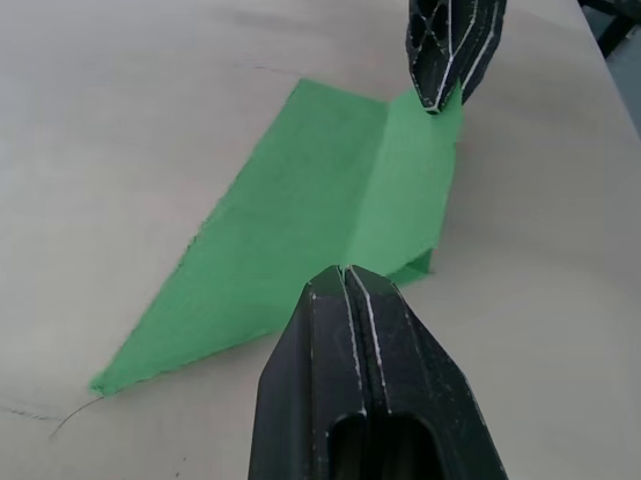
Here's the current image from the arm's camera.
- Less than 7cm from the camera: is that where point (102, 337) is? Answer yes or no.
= No
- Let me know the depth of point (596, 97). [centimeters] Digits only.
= 25.5
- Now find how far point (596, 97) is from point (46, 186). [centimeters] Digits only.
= 27.4
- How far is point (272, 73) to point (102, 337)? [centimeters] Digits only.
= 14.1
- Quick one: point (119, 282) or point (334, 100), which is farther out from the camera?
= point (334, 100)
